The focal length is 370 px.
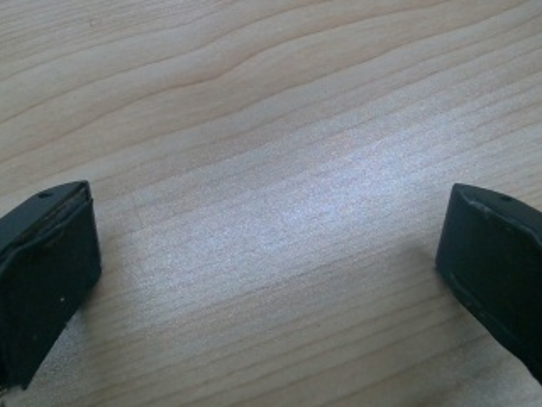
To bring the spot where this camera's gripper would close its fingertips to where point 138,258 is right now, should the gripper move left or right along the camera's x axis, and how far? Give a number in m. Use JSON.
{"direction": "left", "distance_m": 0.039}

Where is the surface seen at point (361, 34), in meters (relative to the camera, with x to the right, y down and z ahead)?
(0.033, -0.062, 0.138)

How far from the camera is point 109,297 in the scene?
0.10 metres

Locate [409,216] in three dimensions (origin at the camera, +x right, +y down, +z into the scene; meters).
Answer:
(0.041, 0.004, 0.113)

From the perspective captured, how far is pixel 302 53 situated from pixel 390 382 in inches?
4.23

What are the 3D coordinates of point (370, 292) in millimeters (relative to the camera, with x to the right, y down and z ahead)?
(27, 25, 103)

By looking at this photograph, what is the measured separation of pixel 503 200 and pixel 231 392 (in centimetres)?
7.8

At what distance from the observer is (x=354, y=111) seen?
0.12m

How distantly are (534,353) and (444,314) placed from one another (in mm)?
31

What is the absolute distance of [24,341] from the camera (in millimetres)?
61

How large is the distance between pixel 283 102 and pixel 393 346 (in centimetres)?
8.1

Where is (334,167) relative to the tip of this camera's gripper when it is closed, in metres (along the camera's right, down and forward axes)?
(0.018, -0.013, 0.004)

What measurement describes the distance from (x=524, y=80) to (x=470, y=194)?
7.8 cm

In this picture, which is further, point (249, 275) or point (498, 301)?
point (249, 275)

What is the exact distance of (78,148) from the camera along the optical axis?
111 millimetres

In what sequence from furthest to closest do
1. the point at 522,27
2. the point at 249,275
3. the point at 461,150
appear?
the point at 522,27
the point at 461,150
the point at 249,275

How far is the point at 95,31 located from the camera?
0.13 m

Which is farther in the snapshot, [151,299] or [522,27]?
[522,27]

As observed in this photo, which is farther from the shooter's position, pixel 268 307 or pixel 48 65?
pixel 48 65

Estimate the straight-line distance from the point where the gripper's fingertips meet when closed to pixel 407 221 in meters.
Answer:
0.04

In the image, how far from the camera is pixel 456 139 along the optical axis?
0.407 ft

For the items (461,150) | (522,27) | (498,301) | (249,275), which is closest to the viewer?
(498,301)

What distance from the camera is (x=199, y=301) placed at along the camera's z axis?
98mm

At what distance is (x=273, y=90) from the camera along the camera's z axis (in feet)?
0.41

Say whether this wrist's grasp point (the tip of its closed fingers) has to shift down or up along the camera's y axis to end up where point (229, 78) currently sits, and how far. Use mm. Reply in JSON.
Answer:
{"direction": "up", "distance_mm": 45}

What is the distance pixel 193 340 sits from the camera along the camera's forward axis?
0.10m

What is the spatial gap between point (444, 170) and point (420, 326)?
0.05m
